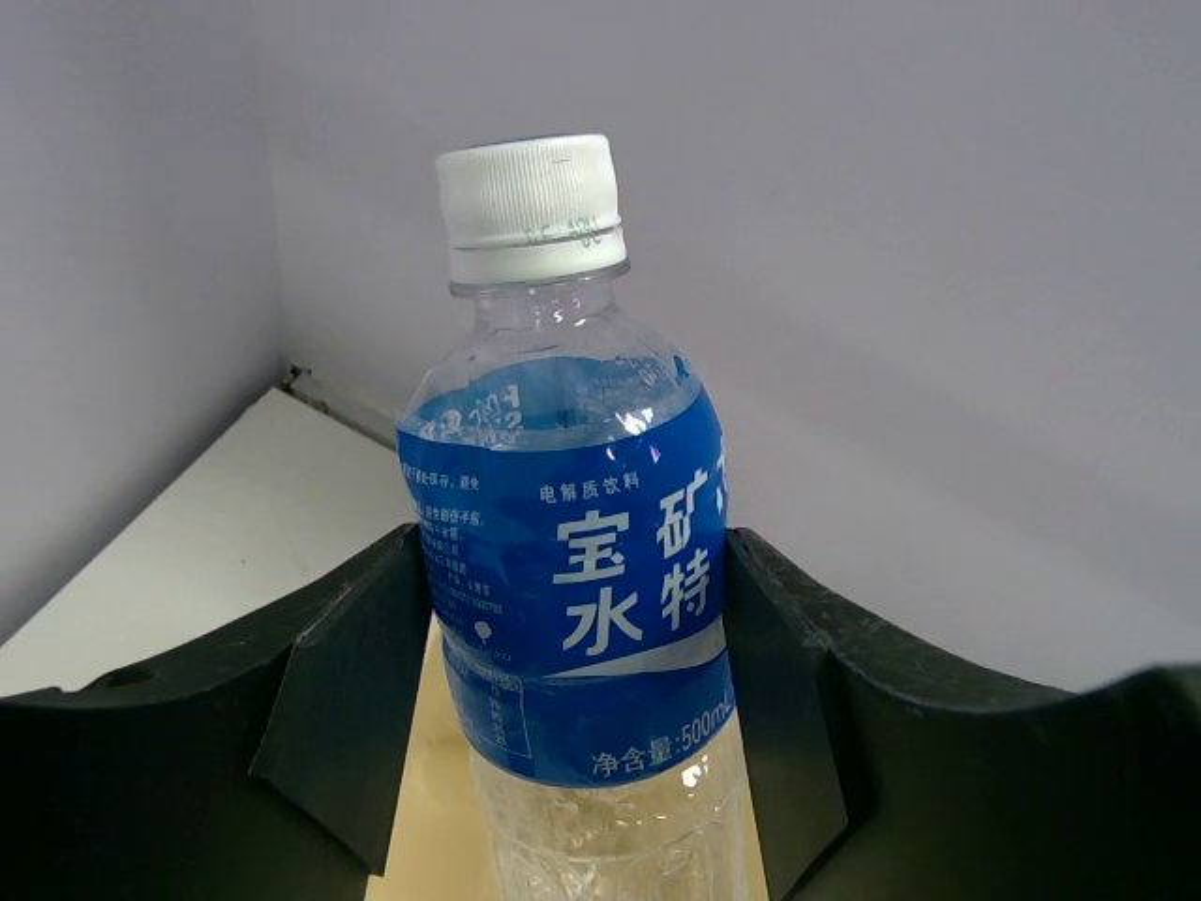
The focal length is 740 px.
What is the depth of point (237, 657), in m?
0.08
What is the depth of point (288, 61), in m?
0.46
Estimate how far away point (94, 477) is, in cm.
52.6
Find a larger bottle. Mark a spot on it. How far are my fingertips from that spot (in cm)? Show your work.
Where the fingertips would meet: at (576, 541), depth: about 14.9 cm
Larger bottle: at (560, 442), depth: about 11.1 cm
Forward = object depth - fingertip depth = 11.1 - 14.9 = -3.8 cm
Right of the fingertips: about -0.1 cm
Down from the fingertips: about -1.9 cm
Straight-line distance = sqrt(forward^2 + right^2 + down^2) = sqrt((-3.8)^2 + (-0.1)^2 + (-1.9)^2) = 4.2 cm
